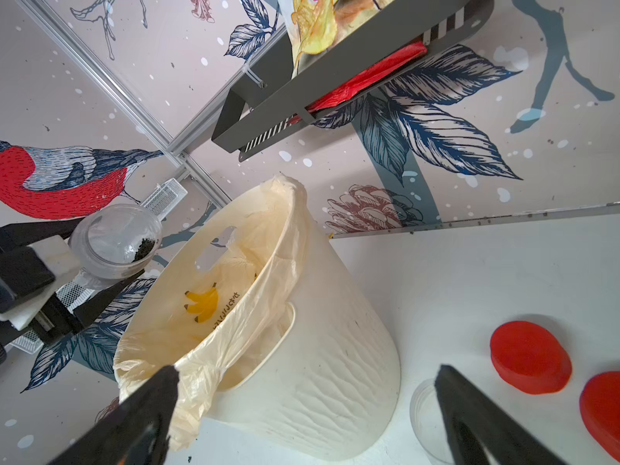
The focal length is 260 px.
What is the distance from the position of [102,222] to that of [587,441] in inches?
21.22

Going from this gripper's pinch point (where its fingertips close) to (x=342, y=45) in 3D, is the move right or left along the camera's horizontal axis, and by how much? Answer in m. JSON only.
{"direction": "right", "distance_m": 0.032}

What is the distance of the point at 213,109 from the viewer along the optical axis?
0.56 m

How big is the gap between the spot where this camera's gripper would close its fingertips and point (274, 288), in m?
0.12

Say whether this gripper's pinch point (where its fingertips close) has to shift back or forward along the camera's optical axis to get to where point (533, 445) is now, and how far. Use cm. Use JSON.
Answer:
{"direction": "back", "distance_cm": 3.5}

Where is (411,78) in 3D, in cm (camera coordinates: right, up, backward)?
(15.6, 22.2, -40.4)

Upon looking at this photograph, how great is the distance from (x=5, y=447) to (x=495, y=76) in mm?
1090

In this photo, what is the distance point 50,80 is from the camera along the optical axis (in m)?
0.62

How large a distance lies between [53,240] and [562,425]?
49.3 centimetres

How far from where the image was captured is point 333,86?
0.29 m

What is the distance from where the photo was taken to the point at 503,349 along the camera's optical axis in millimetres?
316

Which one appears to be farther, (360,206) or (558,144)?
(360,206)

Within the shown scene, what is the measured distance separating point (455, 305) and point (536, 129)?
0.27m

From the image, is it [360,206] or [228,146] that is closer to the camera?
[228,146]

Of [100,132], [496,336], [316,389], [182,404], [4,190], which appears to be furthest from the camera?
[100,132]

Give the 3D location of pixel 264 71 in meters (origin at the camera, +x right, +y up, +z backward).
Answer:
(-0.077, 0.253, -0.435)

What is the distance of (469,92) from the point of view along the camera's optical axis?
0.39 metres

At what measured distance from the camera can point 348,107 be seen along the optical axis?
0.48m

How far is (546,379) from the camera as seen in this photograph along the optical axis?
0.28m

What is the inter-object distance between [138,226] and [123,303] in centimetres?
50.0

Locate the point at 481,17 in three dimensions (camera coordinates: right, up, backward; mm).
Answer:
(138, 161, -211)

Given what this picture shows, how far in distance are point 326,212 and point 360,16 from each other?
498mm

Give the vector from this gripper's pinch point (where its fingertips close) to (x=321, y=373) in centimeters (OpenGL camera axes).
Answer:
(1.3, -8.3, -16.9)

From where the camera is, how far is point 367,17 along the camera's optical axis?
0.24 m

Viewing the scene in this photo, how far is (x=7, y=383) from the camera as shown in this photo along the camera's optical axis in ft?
1.76

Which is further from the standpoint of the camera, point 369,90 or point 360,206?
point 360,206

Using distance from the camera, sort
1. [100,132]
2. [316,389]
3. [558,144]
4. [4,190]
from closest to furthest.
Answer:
[316,389] → [558,144] → [4,190] → [100,132]
